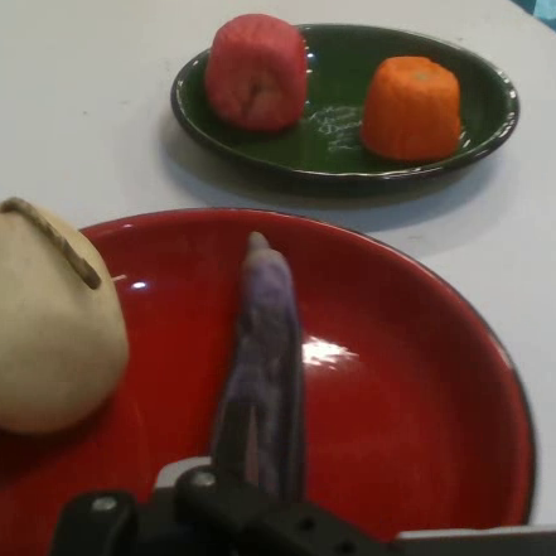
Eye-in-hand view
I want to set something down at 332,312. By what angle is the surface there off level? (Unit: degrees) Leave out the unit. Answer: 22
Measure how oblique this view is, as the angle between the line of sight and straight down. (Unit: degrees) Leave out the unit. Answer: 51
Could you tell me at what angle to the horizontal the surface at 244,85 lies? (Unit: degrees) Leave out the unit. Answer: 90
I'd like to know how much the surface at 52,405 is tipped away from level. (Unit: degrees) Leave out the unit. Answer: 87
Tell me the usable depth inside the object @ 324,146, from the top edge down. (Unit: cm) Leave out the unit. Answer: 3.1
